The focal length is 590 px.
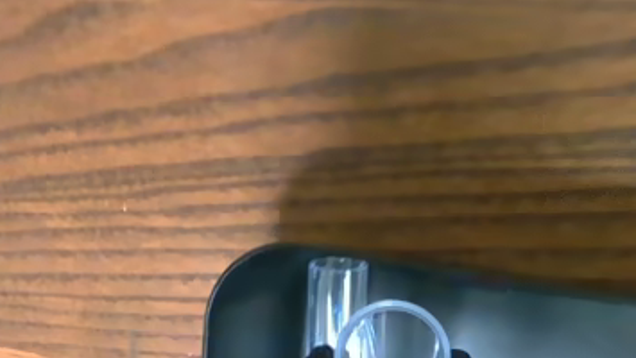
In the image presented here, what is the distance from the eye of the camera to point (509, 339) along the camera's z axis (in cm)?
15.8

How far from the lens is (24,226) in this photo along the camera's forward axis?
217mm

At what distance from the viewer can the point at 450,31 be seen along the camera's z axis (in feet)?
0.54

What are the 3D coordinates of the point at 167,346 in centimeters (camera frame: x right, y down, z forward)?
(-4.9, 5.6, 19.9)

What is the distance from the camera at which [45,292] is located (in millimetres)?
215

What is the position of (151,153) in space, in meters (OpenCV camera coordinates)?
(-0.053, -0.008, 0.199)

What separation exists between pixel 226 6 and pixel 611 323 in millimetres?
147

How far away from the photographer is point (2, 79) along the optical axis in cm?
21.8

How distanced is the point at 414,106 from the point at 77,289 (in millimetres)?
131

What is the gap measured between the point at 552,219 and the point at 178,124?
0.392ft

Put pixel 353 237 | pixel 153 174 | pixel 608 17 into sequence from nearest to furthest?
pixel 608 17
pixel 353 237
pixel 153 174

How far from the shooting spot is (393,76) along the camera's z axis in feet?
0.56

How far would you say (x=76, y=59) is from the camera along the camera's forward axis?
0.21 metres

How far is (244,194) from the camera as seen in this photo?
0.19 metres

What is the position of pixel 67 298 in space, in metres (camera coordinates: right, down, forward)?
(-0.085, 0.041, 0.212)

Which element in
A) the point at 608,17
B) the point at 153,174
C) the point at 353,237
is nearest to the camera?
the point at 608,17

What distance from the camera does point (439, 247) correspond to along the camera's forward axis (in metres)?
0.17

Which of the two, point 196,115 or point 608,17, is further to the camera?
point 196,115

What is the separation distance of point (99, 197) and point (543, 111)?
0.15 m

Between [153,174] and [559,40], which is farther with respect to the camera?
[153,174]

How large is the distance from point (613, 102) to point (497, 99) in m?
0.03

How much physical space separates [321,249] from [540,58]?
8.2 cm
